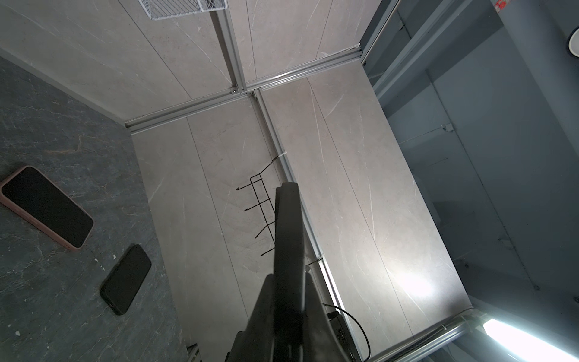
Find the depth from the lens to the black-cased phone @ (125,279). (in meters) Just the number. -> 0.459
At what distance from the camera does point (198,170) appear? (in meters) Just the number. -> 0.757
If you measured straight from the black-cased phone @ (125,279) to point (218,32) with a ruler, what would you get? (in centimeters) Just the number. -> 61.1
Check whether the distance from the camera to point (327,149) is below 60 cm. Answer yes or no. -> No.
